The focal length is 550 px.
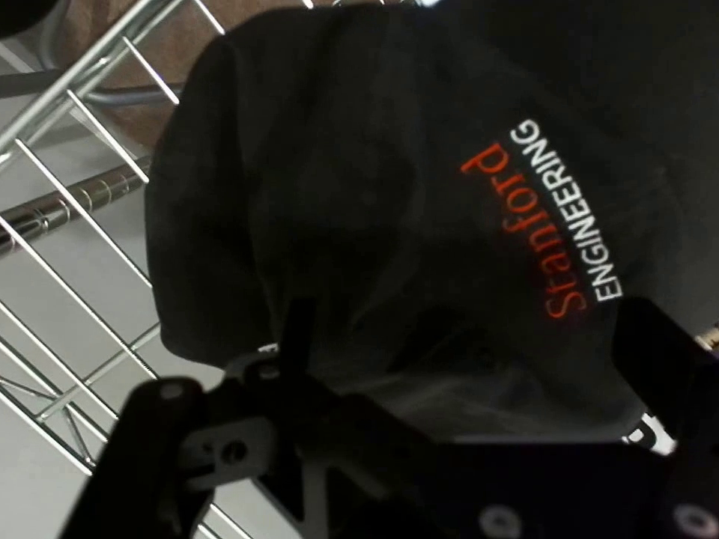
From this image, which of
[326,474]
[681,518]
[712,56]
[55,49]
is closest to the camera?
[681,518]

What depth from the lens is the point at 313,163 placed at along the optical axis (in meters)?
0.164

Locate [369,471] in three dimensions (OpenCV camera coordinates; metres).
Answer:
(0.002, 0.030, 0.082)

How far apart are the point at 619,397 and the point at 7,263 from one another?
77.5cm

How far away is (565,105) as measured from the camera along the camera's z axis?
15.6 centimetres

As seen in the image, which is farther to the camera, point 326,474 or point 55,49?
point 55,49

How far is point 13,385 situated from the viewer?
25.9cm

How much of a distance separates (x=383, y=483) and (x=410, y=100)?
0.359 ft

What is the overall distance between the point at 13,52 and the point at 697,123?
130.7cm

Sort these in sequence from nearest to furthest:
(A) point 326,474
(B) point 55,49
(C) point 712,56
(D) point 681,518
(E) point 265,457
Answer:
(D) point 681,518
(A) point 326,474
(E) point 265,457
(C) point 712,56
(B) point 55,49

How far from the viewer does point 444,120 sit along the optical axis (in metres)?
0.156

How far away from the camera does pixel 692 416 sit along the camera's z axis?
3.67 inches

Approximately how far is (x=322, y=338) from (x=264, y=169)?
5.6 centimetres

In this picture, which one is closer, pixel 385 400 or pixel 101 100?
pixel 385 400

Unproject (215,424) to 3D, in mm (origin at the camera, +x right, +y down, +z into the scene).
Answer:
(-29, 31, 111)

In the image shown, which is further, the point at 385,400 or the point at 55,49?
the point at 55,49

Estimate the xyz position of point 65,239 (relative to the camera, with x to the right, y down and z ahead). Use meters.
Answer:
(-0.446, -0.045, 0.841)

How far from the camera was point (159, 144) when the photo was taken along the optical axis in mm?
188

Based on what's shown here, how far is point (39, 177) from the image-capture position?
90.9 cm

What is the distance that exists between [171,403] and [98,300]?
769 millimetres

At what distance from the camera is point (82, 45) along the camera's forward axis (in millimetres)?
1146

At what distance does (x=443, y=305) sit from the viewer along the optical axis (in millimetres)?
173

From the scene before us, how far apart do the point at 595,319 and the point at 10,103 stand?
3.680 feet
